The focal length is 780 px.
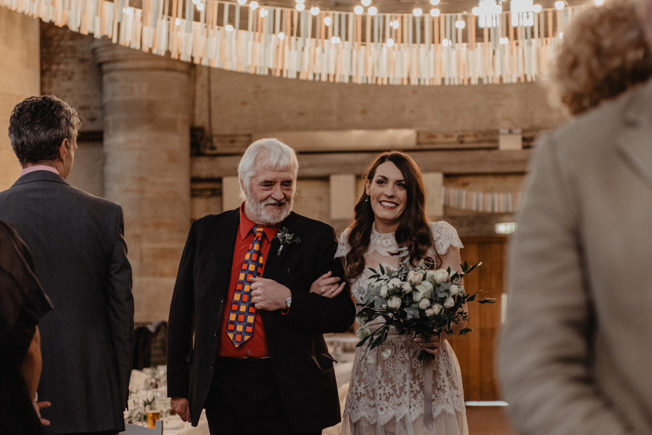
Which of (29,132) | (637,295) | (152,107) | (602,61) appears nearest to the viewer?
(637,295)

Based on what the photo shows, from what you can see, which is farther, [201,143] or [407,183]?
[201,143]

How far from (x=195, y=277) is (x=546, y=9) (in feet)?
15.2

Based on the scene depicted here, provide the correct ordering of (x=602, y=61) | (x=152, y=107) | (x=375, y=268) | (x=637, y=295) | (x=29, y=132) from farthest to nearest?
(x=152, y=107)
(x=375, y=268)
(x=29, y=132)
(x=602, y=61)
(x=637, y=295)

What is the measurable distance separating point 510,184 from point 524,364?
11294 millimetres

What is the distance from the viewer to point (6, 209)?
2.99 meters

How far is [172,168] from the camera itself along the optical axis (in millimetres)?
11910

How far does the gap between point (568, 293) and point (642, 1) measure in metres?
0.39

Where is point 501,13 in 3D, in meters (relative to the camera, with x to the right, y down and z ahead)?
(1.60, -1.86, 7.07)

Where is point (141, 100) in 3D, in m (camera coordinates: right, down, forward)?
(-2.78, -1.76, 11.69)

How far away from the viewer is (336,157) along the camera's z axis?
478 inches

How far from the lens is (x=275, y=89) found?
1246 cm

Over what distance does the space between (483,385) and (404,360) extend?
9031 millimetres

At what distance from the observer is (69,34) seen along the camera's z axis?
12740mm

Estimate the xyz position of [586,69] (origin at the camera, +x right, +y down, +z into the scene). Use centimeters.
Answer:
(40, -22, 118)

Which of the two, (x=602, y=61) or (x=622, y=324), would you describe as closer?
(x=622, y=324)

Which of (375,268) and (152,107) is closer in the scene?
(375,268)

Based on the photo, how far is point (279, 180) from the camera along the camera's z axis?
3.43 m

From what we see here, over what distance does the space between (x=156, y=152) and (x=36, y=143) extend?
8.91 m

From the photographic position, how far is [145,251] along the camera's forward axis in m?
11.7

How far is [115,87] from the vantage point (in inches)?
466

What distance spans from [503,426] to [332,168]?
15.1 feet

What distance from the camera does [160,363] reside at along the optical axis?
10803mm
